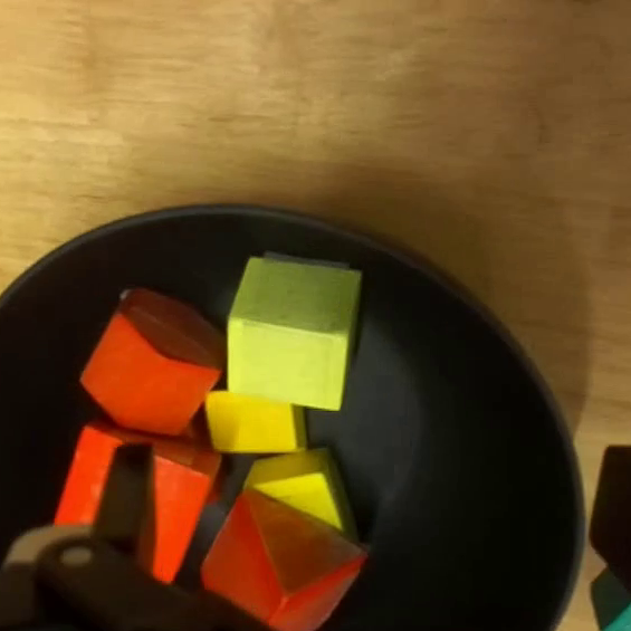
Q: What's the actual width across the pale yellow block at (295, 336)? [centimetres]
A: 3.4 centimetres
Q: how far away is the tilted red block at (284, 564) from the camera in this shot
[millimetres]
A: 241 millimetres
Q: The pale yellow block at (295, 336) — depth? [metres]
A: 0.219 metres
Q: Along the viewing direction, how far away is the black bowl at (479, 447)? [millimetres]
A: 242 millimetres
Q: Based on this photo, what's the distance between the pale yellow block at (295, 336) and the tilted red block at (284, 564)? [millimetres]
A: 69 millimetres
